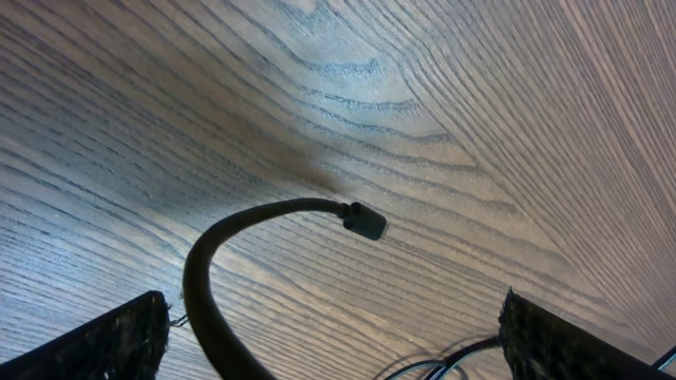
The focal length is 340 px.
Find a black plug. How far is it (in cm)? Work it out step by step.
Location: (364, 222)
Edges: (360, 235), (371, 209)
Size in the image = √((371 − 360)² + (235 − 209)²) = 28 px
Physical size ≈ 1.6 cm
Depth = focal length × physical size ÷ size in the image = 340 × 1.6 ÷ 28 = 19.4 cm
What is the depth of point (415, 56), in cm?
17.3
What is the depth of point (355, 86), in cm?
17.0
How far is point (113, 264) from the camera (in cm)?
16.7
